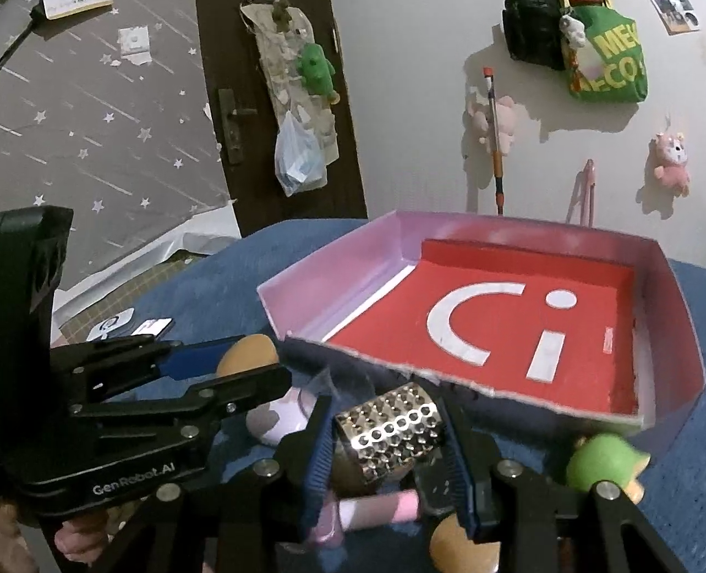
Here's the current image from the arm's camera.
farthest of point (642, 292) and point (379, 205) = point (379, 205)
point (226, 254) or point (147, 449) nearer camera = point (147, 449)
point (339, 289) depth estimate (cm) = 36.2
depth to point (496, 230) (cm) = 35.0
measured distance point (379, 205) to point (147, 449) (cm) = 168.4
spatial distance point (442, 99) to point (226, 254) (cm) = 114.9
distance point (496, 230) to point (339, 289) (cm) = 18.6
